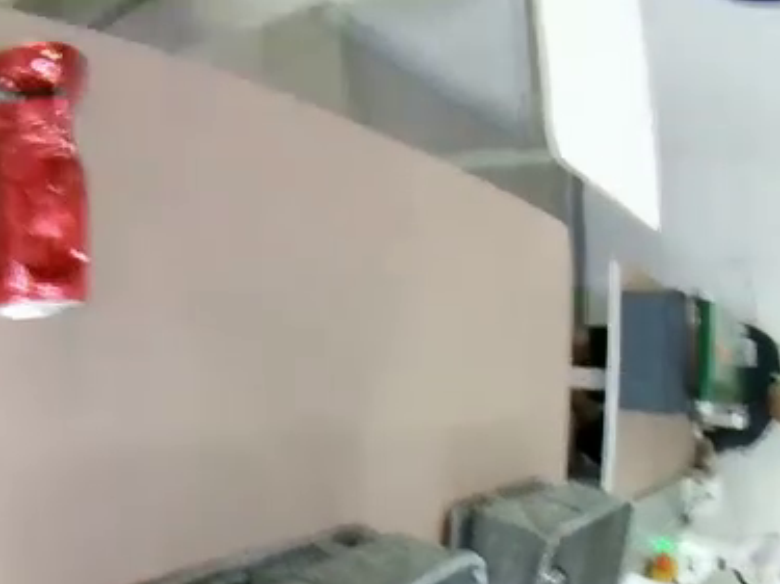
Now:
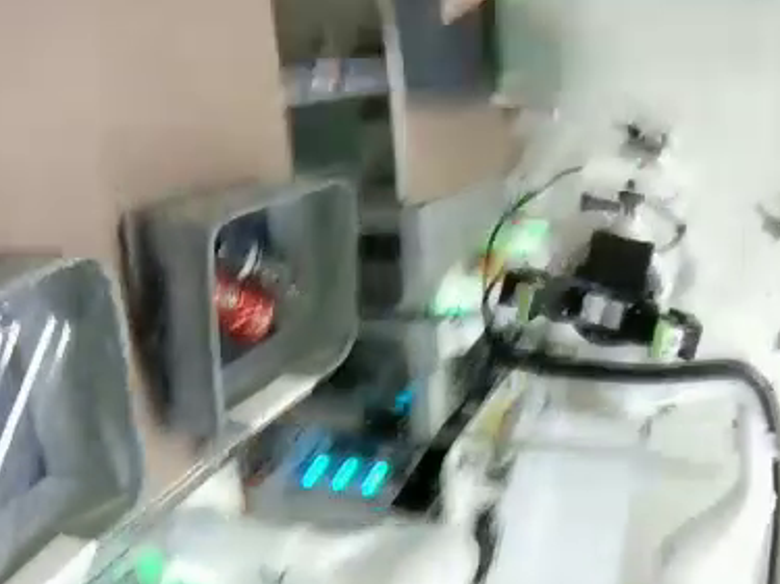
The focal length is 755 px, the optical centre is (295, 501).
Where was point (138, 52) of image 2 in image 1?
[482, 340]
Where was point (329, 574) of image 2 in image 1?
out of view
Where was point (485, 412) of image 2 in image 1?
out of view
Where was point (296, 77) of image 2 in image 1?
hidden
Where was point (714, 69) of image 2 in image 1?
out of view
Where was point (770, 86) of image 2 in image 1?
out of view
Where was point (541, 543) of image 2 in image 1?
out of view
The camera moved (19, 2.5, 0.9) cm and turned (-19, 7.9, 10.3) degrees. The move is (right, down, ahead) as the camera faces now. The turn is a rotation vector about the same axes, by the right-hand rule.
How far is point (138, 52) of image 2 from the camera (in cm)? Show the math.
In image 1: (482, 340)
Lens distortion: too large to triangulate
Estimated depth: about 63.0 cm
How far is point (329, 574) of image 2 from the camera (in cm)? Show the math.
In image 1: out of view, so can't triangulate
Estimated depth: about 94.1 cm
